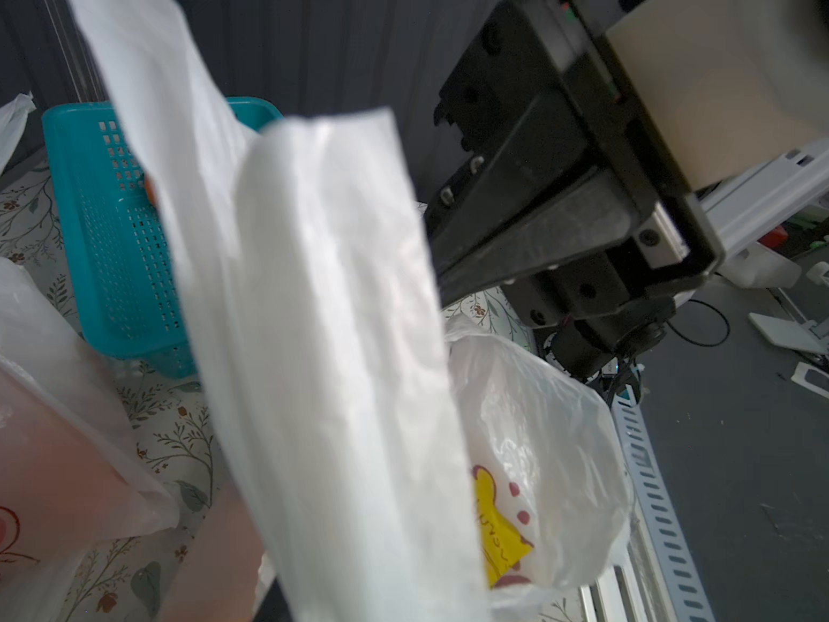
how far from the teal basket at pixel 143,284 are the gripper tips right now
Use m. About 0.409 metres.
